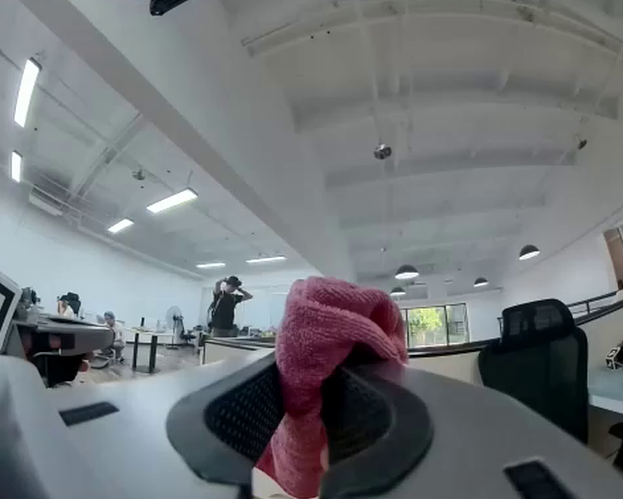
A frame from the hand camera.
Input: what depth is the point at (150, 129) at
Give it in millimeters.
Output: About 2079 millimeters from the camera.
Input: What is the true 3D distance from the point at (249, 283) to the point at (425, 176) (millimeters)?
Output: Just about 5514 millimeters.
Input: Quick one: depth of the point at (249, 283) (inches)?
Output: 241.4 inches.
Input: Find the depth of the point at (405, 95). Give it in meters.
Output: It's roughly 1.998 meters from the lens.
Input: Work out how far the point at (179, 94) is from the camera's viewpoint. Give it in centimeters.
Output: Estimated at 83.9 centimeters.
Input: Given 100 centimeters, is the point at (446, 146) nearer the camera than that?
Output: nope
